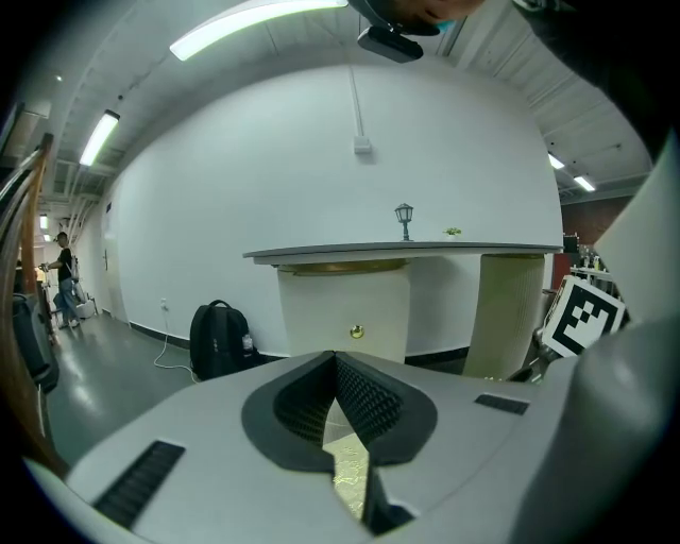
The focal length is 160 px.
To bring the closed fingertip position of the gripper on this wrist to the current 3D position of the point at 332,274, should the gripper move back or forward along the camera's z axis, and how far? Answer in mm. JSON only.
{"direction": "forward", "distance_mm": 199}

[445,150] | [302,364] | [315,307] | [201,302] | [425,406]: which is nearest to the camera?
[425,406]

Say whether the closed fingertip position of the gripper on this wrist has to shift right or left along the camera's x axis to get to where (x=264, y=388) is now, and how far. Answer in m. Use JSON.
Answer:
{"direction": "left", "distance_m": 0.041}

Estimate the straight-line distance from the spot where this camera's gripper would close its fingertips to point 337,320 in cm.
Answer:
21.8

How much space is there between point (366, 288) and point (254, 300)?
82.6 centimetres

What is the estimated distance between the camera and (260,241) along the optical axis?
86.2 centimetres

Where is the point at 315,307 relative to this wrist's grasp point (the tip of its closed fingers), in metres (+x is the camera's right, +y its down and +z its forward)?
(-0.052, 0.023, 0.219)

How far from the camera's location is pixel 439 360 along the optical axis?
85.7 centimetres

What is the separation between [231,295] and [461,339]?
59.71 inches

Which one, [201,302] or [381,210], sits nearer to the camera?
[381,210]

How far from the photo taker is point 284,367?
0.274 ft

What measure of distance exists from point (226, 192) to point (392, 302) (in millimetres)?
1115

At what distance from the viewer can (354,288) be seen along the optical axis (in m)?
0.311

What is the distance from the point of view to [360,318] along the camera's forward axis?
322mm

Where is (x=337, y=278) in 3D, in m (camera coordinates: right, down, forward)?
(0.002, 0.015, 0.309)

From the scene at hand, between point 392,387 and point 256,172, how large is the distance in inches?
43.69

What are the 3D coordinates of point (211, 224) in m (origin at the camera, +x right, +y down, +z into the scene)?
(-0.814, -0.306, 0.878)

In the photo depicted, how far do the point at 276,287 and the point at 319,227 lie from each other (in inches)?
16.25

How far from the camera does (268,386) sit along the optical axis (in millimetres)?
62

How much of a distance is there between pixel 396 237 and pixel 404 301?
518mm

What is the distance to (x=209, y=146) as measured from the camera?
0.806 metres

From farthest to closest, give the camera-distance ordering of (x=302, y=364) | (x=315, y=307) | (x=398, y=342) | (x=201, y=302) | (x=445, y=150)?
(x=201, y=302)
(x=445, y=150)
(x=398, y=342)
(x=315, y=307)
(x=302, y=364)

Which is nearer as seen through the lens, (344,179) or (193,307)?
(344,179)

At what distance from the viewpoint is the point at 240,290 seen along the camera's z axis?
2.986 feet

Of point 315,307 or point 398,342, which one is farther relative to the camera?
point 398,342

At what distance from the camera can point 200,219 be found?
882 mm

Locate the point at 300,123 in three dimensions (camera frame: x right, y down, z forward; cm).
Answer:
(-21.7, -89.4, 75.5)
